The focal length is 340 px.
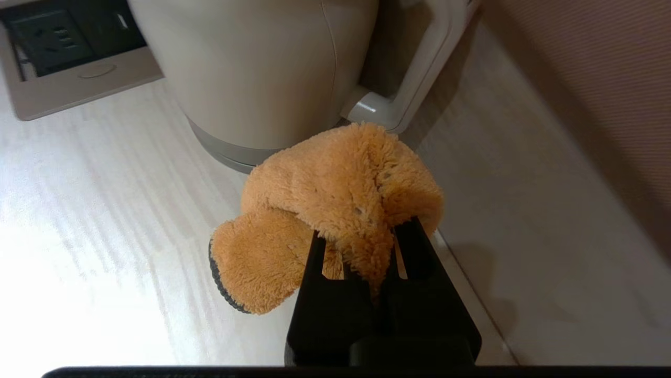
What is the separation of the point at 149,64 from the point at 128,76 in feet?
0.07

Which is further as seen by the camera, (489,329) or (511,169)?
(489,329)

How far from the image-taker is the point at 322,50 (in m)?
0.17

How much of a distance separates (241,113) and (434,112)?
0.12 m

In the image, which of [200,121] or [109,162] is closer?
[200,121]

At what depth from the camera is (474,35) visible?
16.3 centimetres

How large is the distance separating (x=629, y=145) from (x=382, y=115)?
0.420 ft

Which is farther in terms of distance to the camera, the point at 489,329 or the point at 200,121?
the point at 489,329

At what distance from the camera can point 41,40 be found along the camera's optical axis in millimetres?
285

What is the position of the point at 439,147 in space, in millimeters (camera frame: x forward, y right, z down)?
(231, 70, -29)

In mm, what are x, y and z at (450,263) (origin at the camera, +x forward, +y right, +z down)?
(284, 95, 61)

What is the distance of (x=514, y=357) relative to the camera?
0.26 metres

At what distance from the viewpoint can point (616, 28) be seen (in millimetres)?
128

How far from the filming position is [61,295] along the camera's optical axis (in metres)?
0.24

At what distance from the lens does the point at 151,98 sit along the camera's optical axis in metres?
0.30

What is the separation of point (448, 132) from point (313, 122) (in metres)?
0.09

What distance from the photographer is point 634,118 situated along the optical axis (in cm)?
13.6
